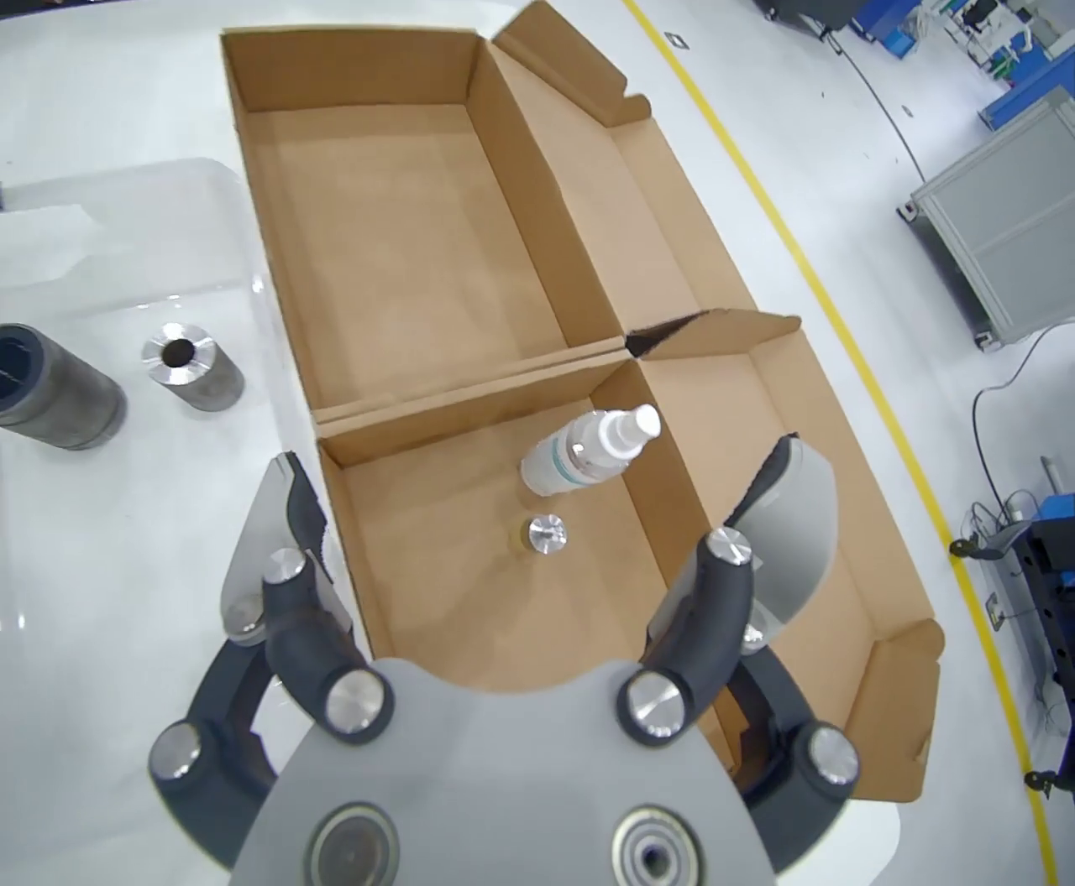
Which way must the camera pan, right or left, for the grey metal cylinder at pixel [185, 361] to leave the frame without ever passing the middle?
1: right
2: left
1
Which way does the grey metal cylinder at pixel [185, 361] travel if it's shoved inward, toward the photo's middle, right or left?
1: right
2: left
1
